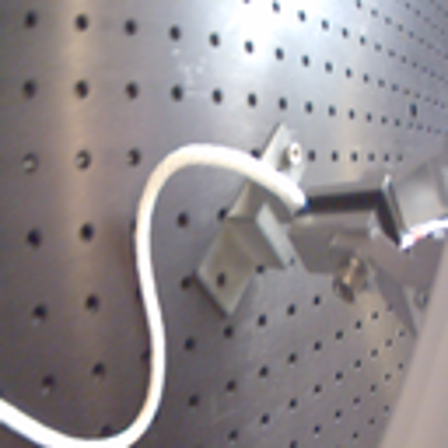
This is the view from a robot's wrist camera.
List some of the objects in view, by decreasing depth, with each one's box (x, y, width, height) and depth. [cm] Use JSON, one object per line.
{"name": "metal bracket", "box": [196, 126, 108, 189], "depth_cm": 18.9}
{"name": "white cable", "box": [0, 144, 304, 304], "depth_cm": 13.8}

